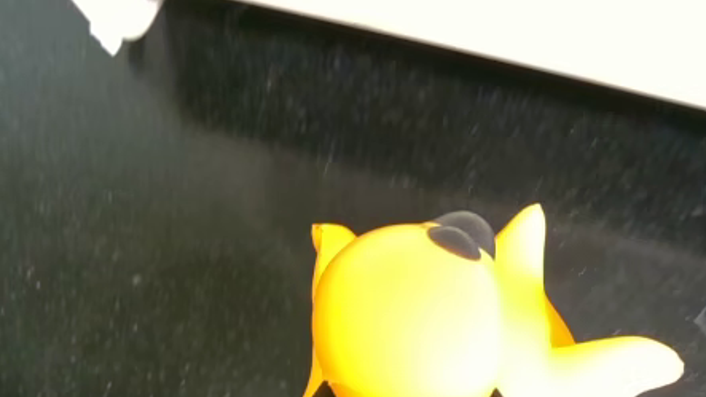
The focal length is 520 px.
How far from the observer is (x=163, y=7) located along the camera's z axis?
0.358m

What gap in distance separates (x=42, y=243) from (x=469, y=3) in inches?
10.18

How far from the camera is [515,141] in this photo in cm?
29.9

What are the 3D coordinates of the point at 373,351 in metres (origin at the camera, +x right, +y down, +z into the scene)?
(0.003, 0.022, 0.073)

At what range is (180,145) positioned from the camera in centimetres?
31.4

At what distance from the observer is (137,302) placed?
0.278m

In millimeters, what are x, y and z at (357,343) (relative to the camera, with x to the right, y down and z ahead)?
(1, 21, 75)

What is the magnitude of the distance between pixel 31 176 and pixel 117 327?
0.365 feet

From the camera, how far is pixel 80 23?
1.174 feet

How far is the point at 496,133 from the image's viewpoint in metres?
0.302

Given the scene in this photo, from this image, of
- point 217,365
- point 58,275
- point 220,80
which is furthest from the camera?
point 220,80

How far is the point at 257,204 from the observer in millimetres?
295

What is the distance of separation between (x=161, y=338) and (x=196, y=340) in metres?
0.018

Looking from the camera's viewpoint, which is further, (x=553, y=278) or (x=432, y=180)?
(x=432, y=180)

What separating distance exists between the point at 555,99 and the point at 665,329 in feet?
0.471

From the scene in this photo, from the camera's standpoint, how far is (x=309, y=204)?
293mm

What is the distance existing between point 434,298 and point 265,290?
210 millimetres

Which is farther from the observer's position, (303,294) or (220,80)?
(220,80)

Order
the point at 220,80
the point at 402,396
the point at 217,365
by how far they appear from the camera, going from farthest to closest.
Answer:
the point at 220,80 → the point at 217,365 → the point at 402,396

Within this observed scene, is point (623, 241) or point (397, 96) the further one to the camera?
point (397, 96)

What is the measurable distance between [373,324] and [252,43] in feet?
0.980

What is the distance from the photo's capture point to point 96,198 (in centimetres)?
30.4

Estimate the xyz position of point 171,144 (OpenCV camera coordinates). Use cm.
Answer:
(-10.7, -3.2, 31.5)
